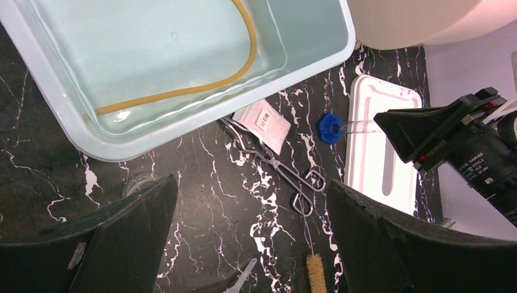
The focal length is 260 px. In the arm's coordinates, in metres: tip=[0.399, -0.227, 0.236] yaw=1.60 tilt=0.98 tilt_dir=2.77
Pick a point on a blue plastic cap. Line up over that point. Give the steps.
Blue plastic cap: at (329, 124)
Where the gripper would land: (166, 161)
Error right in the picture ≈ 0.275 m
Error up in the picture ≈ 0.059 m
Picture right, in the arm's axes = (cos(yaw), sin(yaw)) = (cos(1.60), sin(1.60)) = (-0.029, 1.000)
Picture up, in the arm's axes = (-sin(yaw), cos(yaw)) = (-1.000, -0.029)
Move = error right × picture right + error up × picture up = 0.275 × (-0.029, 1.000) + 0.059 × (-1.000, -0.029) = (-0.067, 0.273) m
Target = tip + move = (0.399, -0.227) + (-0.067, 0.273) = (0.332, 0.046) m
Length of the move = √((-0.067)² + 0.273²) = 0.281 m
Lined up to begin with (within 0.02 m)? 0.281 ≥ 0.02, so no
